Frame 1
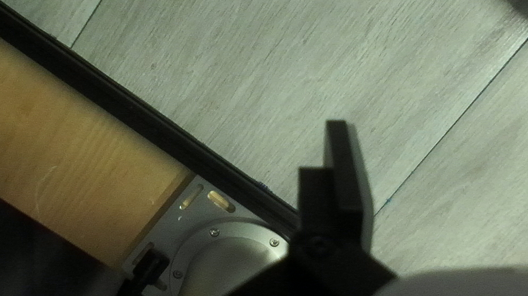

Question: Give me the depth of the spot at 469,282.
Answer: About 7.9 centimeters.

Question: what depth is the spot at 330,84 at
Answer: About 47.8 centimeters.

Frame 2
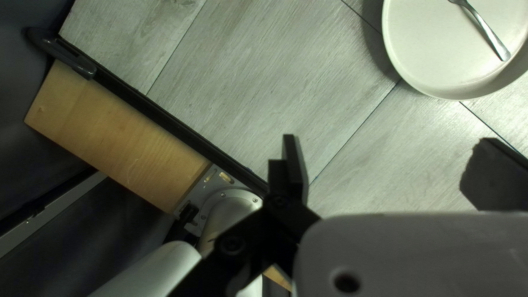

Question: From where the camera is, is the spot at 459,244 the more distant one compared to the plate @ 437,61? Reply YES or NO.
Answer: NO.

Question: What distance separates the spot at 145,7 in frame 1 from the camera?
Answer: About 46.6 centimeters.

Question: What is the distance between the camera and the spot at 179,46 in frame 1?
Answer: About 47.4 centimeters.

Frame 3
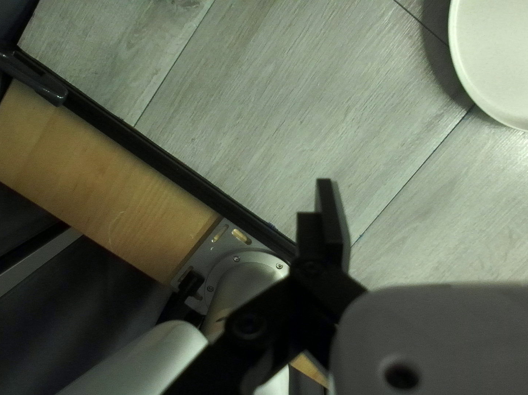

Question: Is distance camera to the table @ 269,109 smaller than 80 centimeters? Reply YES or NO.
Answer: YES.

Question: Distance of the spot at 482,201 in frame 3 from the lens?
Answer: About 47.8 centimeters.

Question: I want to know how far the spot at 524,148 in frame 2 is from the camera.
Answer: About 49.1 centimeters.

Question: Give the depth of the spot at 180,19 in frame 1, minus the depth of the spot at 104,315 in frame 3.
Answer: -14.7 centimeters.

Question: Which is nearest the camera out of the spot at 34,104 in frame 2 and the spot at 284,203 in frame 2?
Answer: The spot at 284,203 in frame 2.

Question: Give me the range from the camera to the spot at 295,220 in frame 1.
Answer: About 51.0 centimeters.

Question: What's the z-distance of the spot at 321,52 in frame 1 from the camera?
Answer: About 47.1 centimeters.

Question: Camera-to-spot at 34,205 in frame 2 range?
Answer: About 48.2 centimeters.

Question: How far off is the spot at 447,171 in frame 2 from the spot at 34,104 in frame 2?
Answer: About 67.8 centimeters.

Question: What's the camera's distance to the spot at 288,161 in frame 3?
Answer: About 48.2 centimeters.

